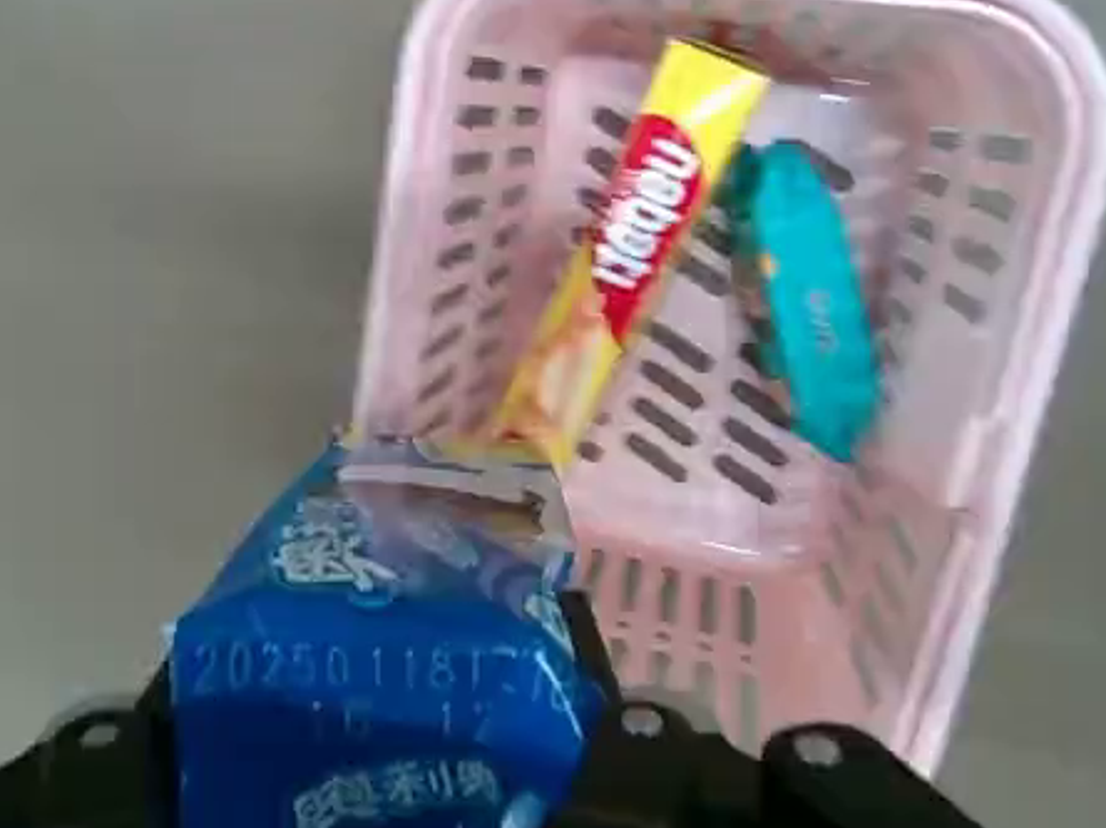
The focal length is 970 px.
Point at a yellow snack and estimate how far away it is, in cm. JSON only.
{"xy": [625, 277], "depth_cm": 34.7}
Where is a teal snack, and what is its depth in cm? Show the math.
Pixel: (806, 294)
Endpoints: (774, 144), (838, 460)
Size in the image = √((838 - 774)² + (460 - 144)²) = 322 px
Real size ≈ 13.2 cm
Distance = focal length × real size / size in the image = 970 × 13.2 / 322 = 39.8 cm
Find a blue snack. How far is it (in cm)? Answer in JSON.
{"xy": [383, 670], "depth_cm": 11.8}
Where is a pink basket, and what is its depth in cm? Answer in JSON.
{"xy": [480, 113], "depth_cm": 33.3}
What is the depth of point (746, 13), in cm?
31.6
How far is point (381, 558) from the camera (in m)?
0.14
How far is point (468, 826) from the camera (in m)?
0.11
